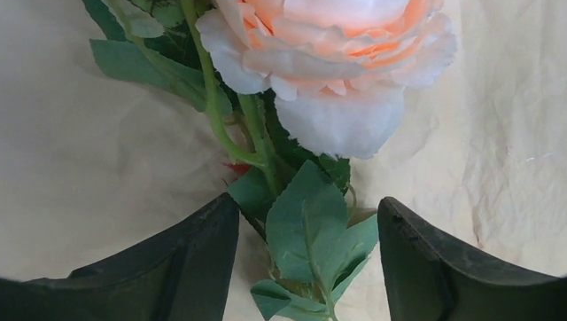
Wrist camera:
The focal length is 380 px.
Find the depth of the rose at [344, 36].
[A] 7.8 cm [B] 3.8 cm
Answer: [A] 7.8 cm
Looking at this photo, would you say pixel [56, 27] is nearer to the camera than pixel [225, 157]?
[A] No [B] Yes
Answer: [B] Yes
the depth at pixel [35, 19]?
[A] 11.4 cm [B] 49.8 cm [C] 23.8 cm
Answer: [A] 11.4 cm
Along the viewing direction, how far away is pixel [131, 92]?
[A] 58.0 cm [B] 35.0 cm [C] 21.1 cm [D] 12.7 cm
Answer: [D] 12.7 cm
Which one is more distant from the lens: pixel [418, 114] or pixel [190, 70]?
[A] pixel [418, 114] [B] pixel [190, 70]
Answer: [A] pixel [418, 114]
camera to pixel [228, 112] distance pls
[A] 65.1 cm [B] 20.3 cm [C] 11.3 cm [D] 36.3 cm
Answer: [C] 11.3 cm
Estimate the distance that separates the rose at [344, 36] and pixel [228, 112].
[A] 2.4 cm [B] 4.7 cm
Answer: [B] 4.7 cm
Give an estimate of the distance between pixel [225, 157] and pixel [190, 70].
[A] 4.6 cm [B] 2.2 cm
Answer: [A] 4.6 cm
